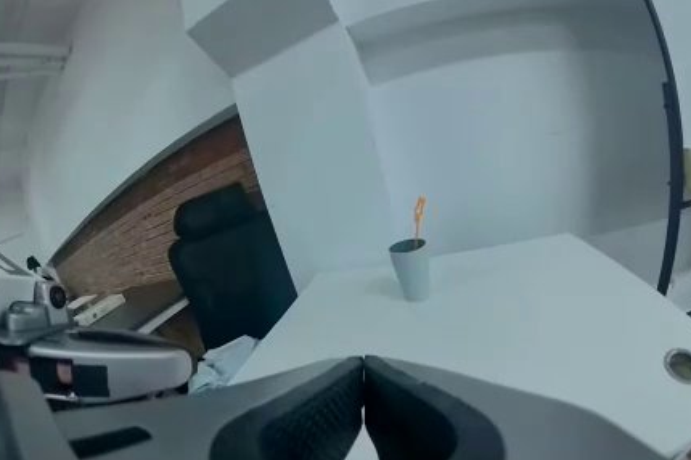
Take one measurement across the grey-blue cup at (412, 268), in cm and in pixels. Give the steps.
Real span: about 12.9 cm
Endpoints: (406, 239), (420, 299)
Span in the image = sqrt((420 - 406)^2 + (299 - 239)^2) = 62 px
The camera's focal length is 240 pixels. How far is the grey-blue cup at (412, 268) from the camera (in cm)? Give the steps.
Distance from the camera = focal length * real span / span in the image = 240 * 12.9 / 62 = 49.9 cm
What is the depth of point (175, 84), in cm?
73.5
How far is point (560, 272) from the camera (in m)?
0.430
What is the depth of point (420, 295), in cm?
48.9
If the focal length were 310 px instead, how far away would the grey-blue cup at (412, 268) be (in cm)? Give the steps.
Distance from the camera = focal length * real span / span in the image = 310 * 12.9 / 62 = 64.5 cm
